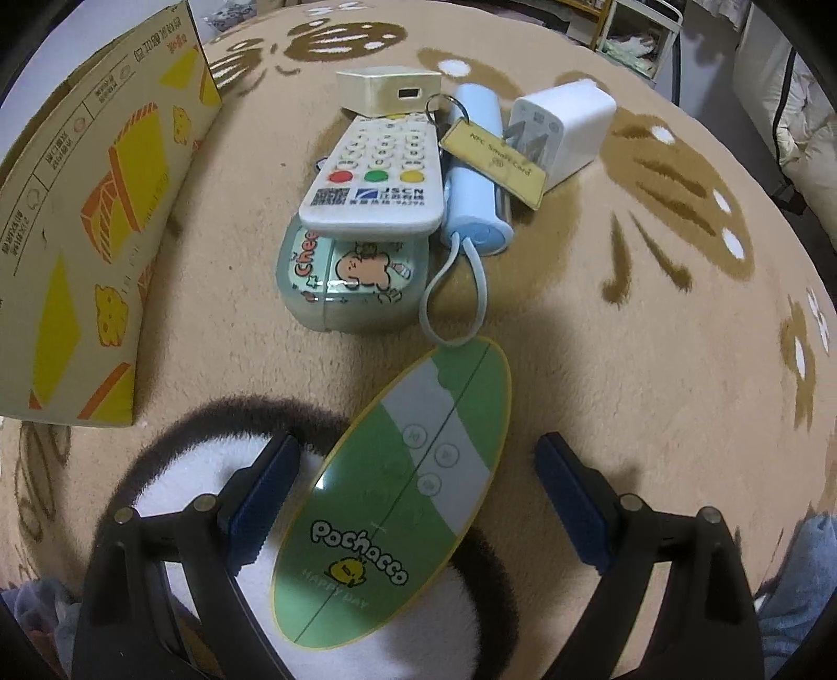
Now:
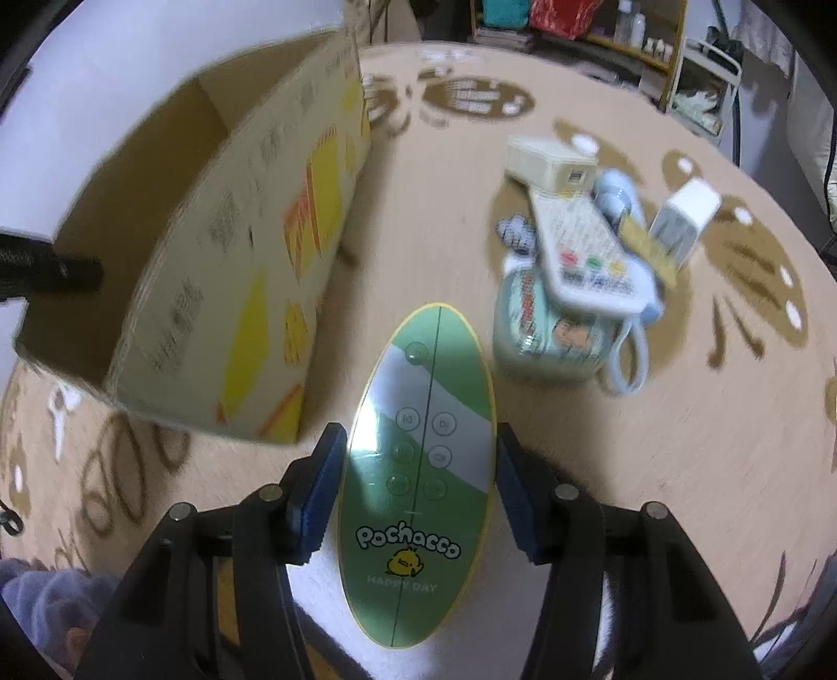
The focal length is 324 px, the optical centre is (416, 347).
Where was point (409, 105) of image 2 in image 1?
[269, 61]
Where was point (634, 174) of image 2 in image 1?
[513, 93]
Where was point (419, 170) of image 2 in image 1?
[255, 123]
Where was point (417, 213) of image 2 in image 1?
[241, 167]
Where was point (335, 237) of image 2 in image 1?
[161, 210]
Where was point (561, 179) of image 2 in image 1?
[385, 97]
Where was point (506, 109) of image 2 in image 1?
[369, 46]
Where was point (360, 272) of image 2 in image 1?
[181, 240]
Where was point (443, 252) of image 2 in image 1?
[256, 203]
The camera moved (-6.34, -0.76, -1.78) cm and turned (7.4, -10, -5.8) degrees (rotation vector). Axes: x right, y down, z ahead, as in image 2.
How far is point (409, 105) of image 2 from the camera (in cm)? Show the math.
Same point in image 1: (269, 61)
Lens distortion: too large to triangulate
Depth by eye ≈ 24.3 cm
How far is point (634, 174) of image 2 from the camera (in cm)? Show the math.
Same point in image 1: (513, 93)
Lens distortion: too large to triangulate
Depth by eye ≈ 18.9 cm
